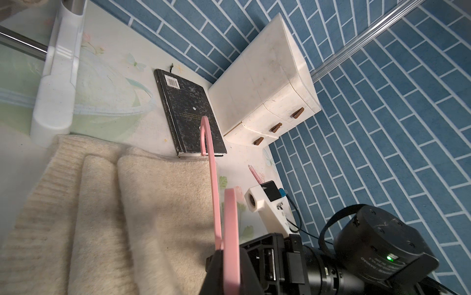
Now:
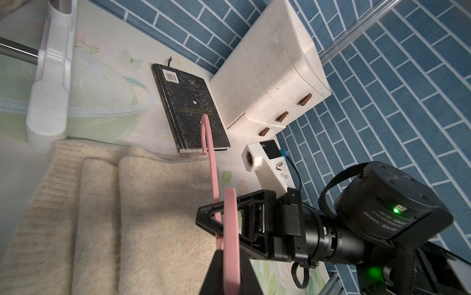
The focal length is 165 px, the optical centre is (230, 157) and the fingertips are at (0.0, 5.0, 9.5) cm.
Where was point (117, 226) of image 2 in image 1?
[117, 223]
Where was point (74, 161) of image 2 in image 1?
[75, 156]
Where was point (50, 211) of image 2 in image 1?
[49, 205]
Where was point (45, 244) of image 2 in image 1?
[43, 239]
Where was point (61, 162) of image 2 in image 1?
[62, 157]
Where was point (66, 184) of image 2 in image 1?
[66, 179]
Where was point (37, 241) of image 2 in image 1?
[34, 235]
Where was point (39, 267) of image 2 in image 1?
[36, 262]
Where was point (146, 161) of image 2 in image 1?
[144, 160]
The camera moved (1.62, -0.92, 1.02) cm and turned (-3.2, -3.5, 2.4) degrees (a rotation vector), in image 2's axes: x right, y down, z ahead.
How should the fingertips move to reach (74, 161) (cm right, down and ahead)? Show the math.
In image 1: (75, 156)
Lens distortion: small
Corrected for the turn = (75, 156) rotated by (3.2, 3.5, -2.4) degrees = (93, 153)
Shift in x = 93 - 74 = 19 px
Pixels from centre = 93 - 230 = -137 px
Depth = (focal length * move right - pixels from centre * move ahead) / shift = (165 * 1.62 - (-137) * 1.02) / 19 = (267.3 - (-139.74)) / 19 = 407.04 / 19 = 21.4 cm
Right of the camera: about -20.2 cm
Down from the camera: about 0.3 cm
Offset = (right, down, depth) - fingertips = (-20.2, 0.3, 21.4) - (0.0, 5.0, 9.5) = (-20.2, -4.7, 11.9) cm
Would the fingertips close on that exact spot? no
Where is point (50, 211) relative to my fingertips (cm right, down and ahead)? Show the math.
In image 1: (49, 205)
Lens distortion: small
Corrected for the turn = (49, 205) rotated by (3.2, 3.5, -2.4) degrees = (74, 199)
Shift in x = 74 - 50 = 24 px
Pixels from centre = 74 - 230 = -156 px
Depth = (focal length * move right - pixels from centre * move ahead) / shift = (165 * 1.62 - (-156) * 1.02) / 24 = (267.3 - (-159.12)) / 24 = 426.42 / 24 = 17.8 cm
Right of the camera: about -19.4 cm
Down from the camera: about 5.3 cm
Offset = (right, down, depth) - fingertips = (-19.4, 5.3, 17.8) - (0.0, 5.0, 9.5) = (-19.4, 0.3, 8.3) cm
Would the fingertips close on that exact spot? no
